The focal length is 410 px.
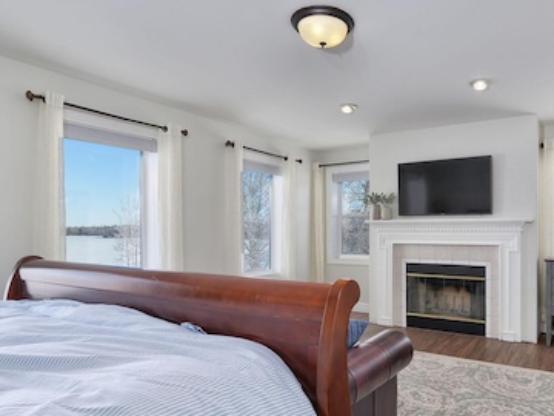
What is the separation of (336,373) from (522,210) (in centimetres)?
371

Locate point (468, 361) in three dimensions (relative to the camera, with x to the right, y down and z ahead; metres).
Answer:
(1.69, 1.35, 3.29)

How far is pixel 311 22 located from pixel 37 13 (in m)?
1.59

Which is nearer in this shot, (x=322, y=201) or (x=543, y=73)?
(x=543, y=73)

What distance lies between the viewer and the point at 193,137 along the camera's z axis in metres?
4.64

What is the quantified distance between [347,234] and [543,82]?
11.3ft

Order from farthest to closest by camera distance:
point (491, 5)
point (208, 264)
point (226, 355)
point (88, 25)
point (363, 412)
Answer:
point (208, 264)
point (88, 25)
point (491, 5)
point (363, 412)
point (226, 355)

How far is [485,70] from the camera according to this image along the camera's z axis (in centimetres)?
303

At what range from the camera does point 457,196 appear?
4.41 metres

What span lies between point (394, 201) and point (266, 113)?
1.84 m

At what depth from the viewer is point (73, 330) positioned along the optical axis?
5.22 ft

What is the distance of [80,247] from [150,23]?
200 centimetres

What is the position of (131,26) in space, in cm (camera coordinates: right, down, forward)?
(-85, -110, 285)

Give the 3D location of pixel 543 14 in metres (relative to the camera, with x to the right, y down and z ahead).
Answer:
(1.55, -1.13, 2.23)

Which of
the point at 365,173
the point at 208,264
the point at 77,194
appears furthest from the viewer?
the point at 365,173

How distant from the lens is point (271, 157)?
5487mm

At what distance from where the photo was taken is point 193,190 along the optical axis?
4.58 m

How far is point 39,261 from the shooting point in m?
2.82

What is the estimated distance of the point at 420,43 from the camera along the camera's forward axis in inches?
107

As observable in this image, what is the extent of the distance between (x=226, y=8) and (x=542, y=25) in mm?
1880

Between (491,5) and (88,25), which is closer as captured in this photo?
(491,5)

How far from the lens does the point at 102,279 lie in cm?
217

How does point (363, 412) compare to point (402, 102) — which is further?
point (402, 102)
